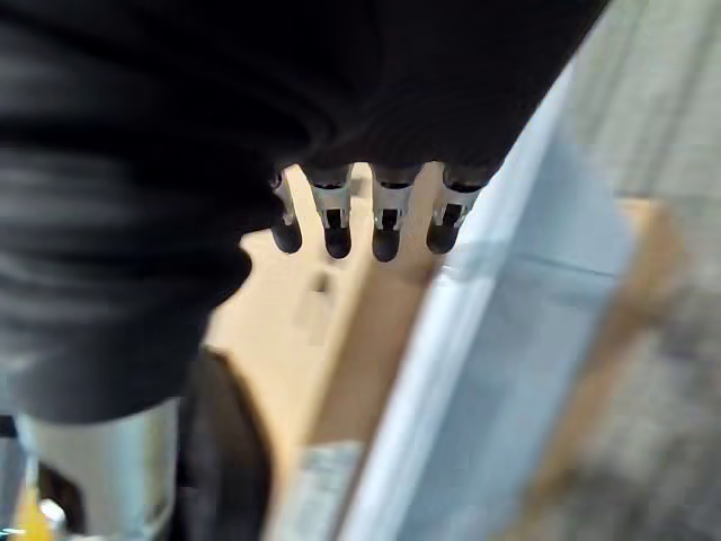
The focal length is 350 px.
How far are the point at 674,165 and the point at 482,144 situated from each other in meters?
0.666

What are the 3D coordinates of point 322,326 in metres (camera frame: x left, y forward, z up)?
(0.017, 0.273, -0.030)

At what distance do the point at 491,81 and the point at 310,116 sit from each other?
3.5cm

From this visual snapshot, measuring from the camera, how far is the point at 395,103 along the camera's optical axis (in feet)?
0.224

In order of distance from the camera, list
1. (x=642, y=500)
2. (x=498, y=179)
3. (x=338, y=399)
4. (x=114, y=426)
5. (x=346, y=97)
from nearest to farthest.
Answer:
(x=346, y=97), (x=114, y=426), (x=498, y=179), (x=338, y=399), (x=642, y=500)

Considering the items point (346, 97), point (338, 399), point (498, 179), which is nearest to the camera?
point (346, 97)

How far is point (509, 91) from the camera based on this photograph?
7.0 centimetres

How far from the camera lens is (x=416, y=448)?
0.305 meters

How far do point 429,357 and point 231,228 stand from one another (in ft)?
0.767

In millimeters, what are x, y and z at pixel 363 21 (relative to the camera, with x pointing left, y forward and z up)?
(-3, 50, 37)

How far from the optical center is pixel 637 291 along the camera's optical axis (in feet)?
1.466

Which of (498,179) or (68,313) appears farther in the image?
(498,179)

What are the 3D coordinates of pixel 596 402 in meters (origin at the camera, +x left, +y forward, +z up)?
(-0.412, 0.585, -0.188)

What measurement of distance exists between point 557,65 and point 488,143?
23 millimetres

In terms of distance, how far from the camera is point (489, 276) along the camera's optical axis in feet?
0.805

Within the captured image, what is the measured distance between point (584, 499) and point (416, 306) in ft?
1.925

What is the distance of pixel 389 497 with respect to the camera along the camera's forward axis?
31.7 cm

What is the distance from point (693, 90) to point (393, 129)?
2.391ft

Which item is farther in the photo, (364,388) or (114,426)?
(364,388)

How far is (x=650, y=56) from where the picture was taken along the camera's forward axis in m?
0.574

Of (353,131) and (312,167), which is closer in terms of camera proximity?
(353,131)

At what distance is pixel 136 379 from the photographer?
7.6 centimetres

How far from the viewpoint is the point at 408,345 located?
0.276 m
